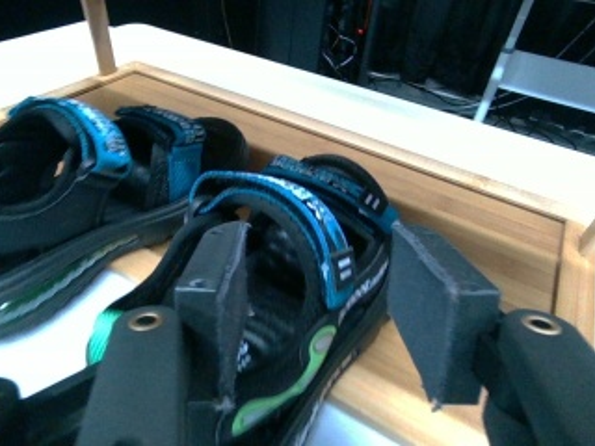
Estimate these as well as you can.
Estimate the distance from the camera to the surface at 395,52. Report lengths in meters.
2.247
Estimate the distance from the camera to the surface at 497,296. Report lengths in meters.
0.069
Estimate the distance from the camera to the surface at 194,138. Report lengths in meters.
0.215
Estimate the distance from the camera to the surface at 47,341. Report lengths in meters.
0.195
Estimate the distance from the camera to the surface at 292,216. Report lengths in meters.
0.149
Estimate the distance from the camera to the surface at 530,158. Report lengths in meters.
0.411
